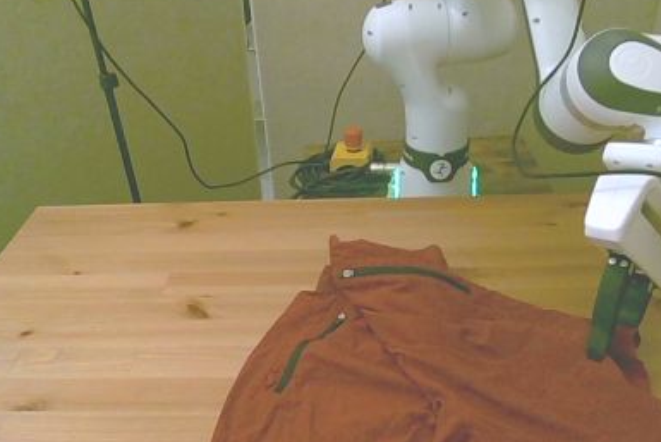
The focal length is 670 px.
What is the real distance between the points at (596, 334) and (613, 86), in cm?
23.9
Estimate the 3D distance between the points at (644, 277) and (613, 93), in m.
0.190
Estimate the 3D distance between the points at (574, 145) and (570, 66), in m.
0.115
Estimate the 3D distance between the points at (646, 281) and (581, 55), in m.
0.237
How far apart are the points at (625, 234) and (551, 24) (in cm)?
29.8
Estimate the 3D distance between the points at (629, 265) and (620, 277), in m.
0.014
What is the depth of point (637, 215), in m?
0.620
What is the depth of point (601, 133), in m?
0.720
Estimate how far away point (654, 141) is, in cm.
66.5
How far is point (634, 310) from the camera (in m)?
0.687
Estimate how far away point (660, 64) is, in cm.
64.5
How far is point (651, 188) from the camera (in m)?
0.624
